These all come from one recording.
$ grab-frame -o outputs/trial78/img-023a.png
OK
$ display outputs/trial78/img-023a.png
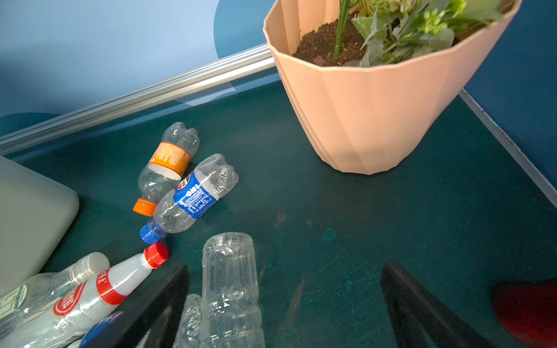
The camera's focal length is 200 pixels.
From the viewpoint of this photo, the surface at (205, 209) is 0.303 m away.
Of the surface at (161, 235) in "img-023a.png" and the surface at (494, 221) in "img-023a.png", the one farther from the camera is the surface at (161, 235) in "img-023a.png".
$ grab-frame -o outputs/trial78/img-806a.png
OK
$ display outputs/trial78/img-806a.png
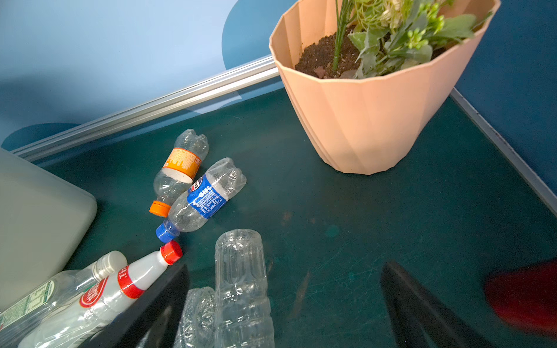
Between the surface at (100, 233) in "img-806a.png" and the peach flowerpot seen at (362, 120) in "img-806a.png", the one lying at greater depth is the surface at (100, 233) in "img-806a.png".
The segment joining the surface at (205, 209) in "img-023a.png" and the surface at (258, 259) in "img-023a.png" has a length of 0.105 m.
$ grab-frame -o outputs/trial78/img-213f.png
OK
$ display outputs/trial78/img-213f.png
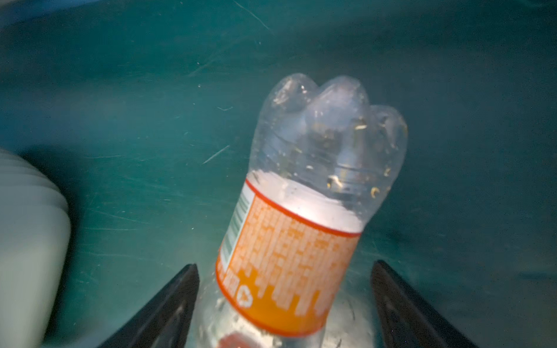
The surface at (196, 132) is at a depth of 0.156 m.
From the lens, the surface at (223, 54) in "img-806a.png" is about 0.397 m away.
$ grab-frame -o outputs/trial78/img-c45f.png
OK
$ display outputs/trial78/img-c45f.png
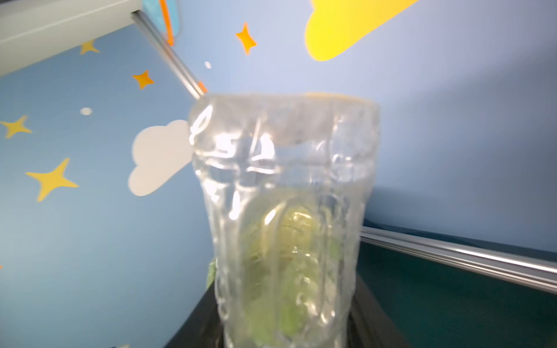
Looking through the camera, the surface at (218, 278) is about 0.084 m away.
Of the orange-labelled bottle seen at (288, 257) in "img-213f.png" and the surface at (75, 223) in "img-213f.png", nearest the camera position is the orange-labelled bottle seen at (288, 257) in "img-213f.png".
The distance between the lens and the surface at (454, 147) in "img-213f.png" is 0.102 m.
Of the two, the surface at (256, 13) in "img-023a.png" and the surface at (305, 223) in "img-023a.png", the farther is the surface at (256, 13) in "img-023a.png".
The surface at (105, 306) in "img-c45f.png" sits 0.567 m from the camera.
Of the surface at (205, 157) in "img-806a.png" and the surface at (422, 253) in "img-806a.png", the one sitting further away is the surface at (205, 157) in "img-806a.png".
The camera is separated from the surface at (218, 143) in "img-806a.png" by 0.434 m.
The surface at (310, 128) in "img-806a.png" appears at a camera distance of 0.241 m.
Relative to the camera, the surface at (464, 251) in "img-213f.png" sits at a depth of 0.102 m.
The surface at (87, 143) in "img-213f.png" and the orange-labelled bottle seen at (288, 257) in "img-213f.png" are 0.243 m apart.
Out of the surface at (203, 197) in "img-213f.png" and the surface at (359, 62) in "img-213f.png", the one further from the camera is the surface at (203, 197) in "img-213f.png".
